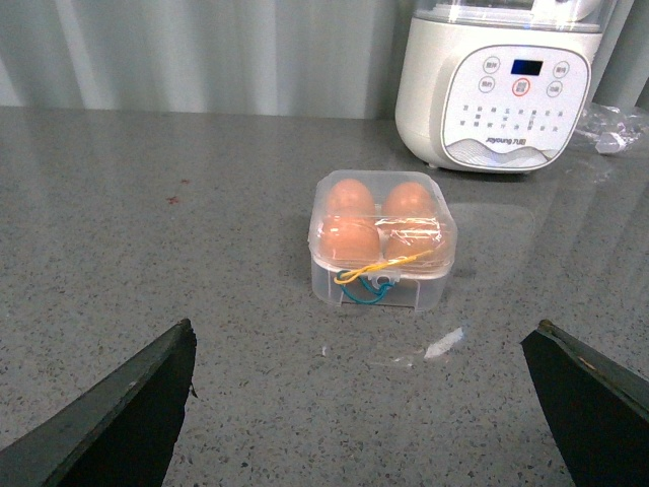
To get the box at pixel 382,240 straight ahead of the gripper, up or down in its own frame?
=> Down
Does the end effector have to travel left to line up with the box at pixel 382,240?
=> No
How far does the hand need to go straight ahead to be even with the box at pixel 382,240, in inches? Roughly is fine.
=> 6 inches
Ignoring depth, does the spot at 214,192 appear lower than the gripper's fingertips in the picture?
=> No
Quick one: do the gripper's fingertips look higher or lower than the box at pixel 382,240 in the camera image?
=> Lower
